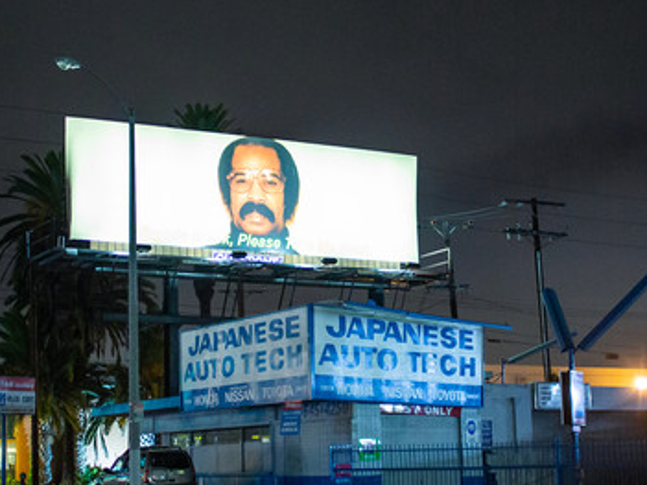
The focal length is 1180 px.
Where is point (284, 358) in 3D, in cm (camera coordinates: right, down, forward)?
(-117, 350, 3538)

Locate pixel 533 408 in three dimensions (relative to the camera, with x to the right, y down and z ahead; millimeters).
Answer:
(7549, 5981, 42786)

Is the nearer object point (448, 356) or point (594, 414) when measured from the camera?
point (448, 356)

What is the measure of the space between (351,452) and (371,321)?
5.32m

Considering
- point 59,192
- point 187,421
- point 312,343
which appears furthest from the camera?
point 59,192

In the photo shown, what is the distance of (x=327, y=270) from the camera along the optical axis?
46629 millimetres

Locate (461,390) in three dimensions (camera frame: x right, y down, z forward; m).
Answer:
(4.51, 4.83, 38.76)

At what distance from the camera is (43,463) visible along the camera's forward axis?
2282 inches

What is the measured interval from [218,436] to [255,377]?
165 inches

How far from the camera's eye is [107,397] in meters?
56.1

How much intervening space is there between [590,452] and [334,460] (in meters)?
6.78

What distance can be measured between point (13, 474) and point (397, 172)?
1110 inches

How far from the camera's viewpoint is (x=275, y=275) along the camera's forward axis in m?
46.6

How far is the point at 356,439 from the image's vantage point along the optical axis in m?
35.2

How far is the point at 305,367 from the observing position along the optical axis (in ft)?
113

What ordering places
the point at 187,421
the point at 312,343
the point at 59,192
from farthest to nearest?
the point at 59,192, the point at 187,421, the point at 312,343

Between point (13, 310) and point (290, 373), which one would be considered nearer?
point (290, 373)

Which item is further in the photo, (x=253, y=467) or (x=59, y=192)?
(x=59, y=192)

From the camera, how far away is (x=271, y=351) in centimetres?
3608

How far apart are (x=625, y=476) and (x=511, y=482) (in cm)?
509

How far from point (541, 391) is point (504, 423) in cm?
171

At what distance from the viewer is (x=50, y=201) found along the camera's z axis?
5442 centimetres

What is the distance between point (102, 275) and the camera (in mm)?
54551
